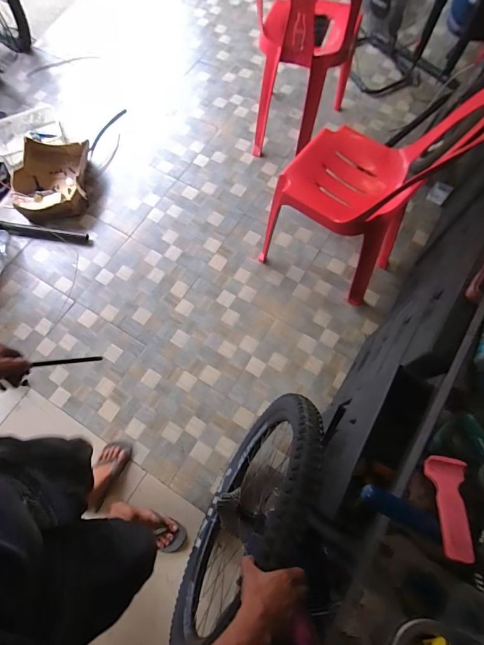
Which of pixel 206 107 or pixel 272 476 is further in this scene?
pixel 206 107

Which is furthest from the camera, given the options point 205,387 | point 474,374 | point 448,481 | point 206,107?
point 206,107

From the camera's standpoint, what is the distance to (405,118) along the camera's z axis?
6.419 feet

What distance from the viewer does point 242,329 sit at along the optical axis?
4.843 feet

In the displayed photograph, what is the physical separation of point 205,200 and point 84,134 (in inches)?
31.60

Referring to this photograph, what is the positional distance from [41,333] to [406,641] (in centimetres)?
152.4

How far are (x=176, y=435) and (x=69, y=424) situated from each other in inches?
16.87

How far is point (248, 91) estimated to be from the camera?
6.513 ft

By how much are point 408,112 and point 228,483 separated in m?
2.058

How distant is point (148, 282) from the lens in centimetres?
155.3

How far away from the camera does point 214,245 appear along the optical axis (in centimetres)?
163.2

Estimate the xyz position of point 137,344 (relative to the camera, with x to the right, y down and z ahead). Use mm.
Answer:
(-444, 96, 1435)

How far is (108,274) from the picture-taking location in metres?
1.558

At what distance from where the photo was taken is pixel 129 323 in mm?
1472

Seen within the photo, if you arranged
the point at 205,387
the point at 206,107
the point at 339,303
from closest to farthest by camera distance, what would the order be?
the point at 205,387, the point at 339,303, the point at 206,107

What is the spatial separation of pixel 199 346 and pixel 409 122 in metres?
1.576

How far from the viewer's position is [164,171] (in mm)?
1797

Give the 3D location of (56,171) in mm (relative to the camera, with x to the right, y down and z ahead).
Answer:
(-922, -738, 1716)

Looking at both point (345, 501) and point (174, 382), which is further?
point (174, 382)

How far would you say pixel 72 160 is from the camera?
1748 mm

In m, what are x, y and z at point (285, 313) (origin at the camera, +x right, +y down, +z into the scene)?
(0.179, -0.032, 1.515)

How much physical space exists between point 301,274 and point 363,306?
11.69 inches
